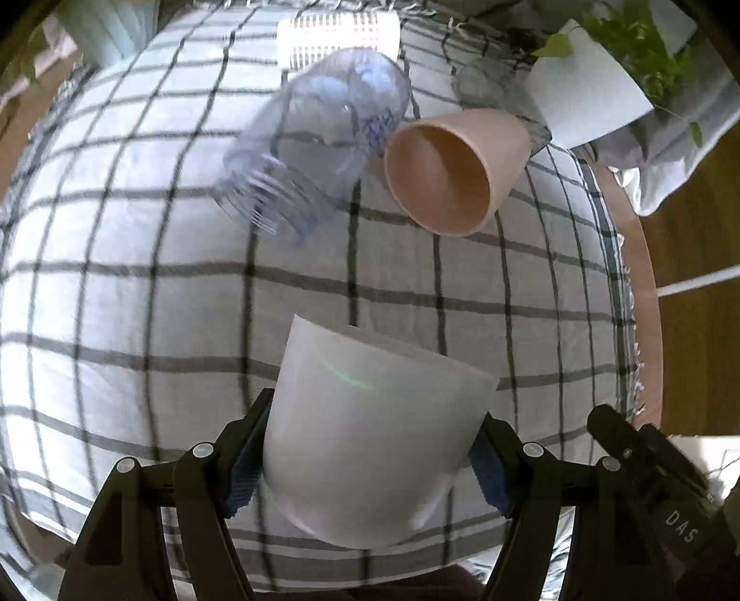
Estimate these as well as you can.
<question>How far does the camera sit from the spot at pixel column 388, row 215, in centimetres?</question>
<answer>18.4 cm</answer>
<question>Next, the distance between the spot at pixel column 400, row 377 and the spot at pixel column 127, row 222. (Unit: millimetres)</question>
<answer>190 mm</answer>
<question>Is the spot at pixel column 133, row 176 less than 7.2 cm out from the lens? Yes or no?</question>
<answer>No</answer>
